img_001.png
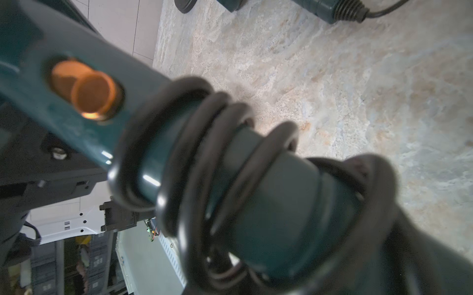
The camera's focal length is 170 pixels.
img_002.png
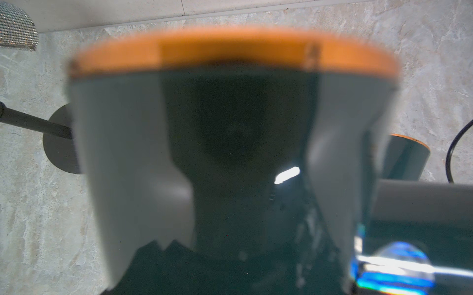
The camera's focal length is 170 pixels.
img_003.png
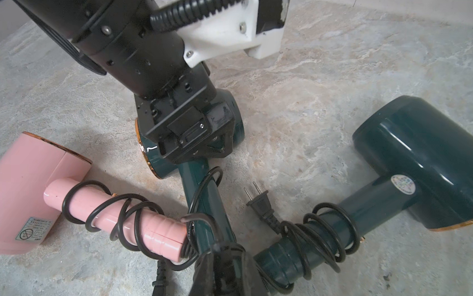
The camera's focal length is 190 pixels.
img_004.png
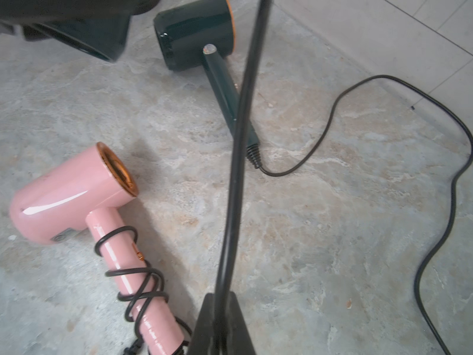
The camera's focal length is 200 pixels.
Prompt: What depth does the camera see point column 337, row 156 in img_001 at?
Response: Roughly 204 mm.

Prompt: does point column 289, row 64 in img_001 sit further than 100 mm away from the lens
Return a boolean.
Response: True

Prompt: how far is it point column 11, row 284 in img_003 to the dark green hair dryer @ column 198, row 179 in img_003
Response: Roughly 254 mm.

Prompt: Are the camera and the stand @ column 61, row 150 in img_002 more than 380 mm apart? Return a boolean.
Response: False

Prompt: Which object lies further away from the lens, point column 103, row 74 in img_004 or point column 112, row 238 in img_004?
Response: Point column 103, row 74 in img_004.

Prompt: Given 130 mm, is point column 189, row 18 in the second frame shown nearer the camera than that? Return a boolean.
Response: False

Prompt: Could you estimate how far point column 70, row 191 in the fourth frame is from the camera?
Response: Roughly 200 mm.

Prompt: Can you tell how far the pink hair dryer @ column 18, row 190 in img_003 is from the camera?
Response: Roughly 178 mm.

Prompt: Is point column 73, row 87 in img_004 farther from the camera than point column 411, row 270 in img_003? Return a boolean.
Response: True

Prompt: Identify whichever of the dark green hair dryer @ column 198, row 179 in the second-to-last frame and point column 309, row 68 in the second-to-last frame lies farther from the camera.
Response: Point column 309, row 68 in the second-to-last frame.

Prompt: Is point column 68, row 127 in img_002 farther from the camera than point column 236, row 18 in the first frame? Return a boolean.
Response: False

